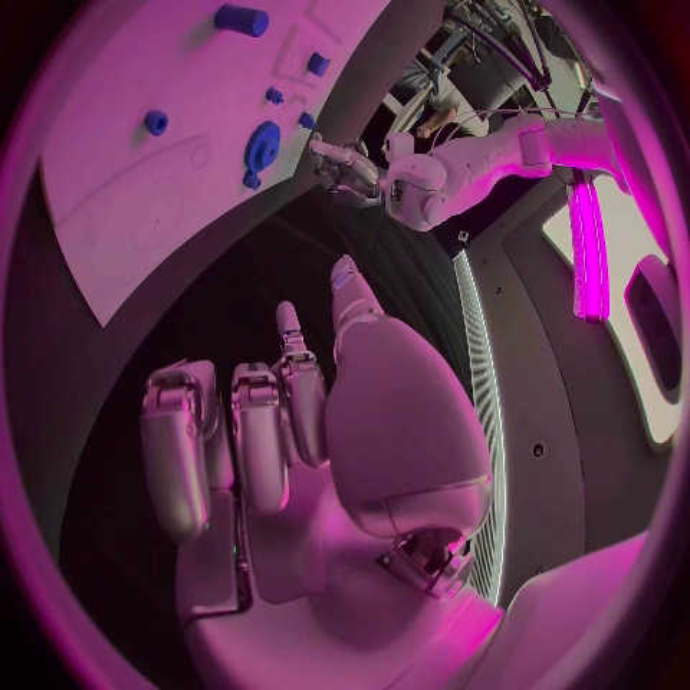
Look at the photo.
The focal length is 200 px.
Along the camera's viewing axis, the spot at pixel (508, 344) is 1.35 meters out.
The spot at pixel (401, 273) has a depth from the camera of 1.28 meters.
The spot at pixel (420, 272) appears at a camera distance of 1.52 meters.
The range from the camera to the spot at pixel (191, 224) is 0.18 meters.
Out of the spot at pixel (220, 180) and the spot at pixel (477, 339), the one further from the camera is the spot at pixel (477, 339).
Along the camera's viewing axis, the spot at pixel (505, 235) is 1.81 meters out.
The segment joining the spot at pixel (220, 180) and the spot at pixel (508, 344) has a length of 2.03 meters.
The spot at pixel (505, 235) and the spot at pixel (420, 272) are 1.62 meters apart.
